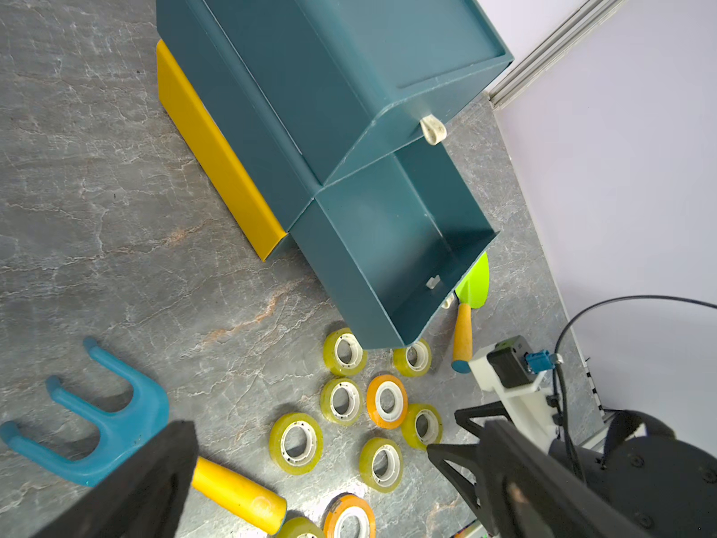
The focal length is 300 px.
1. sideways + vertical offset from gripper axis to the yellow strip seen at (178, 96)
5.8 inches to the left and 3.6 inches up
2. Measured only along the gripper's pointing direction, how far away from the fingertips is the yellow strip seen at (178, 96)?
10.4 inches
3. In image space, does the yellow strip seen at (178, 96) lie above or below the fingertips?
above
